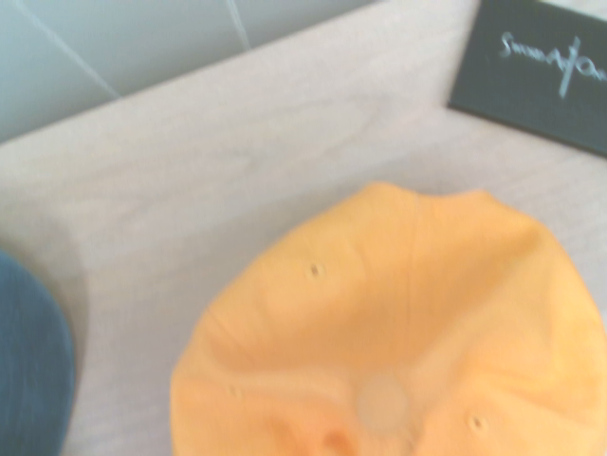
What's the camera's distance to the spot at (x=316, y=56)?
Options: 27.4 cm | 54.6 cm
27.4 cm
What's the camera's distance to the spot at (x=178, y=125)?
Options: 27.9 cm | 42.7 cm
27.9 cm
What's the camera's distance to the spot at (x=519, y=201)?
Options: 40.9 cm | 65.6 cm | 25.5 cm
25.5 cm
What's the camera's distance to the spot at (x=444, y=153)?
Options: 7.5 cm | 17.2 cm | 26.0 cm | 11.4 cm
26.0 cm
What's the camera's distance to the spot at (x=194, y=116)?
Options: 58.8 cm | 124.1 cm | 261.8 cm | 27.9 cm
27.9 cm
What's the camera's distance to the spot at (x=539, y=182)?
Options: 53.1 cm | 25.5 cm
25.5 cm
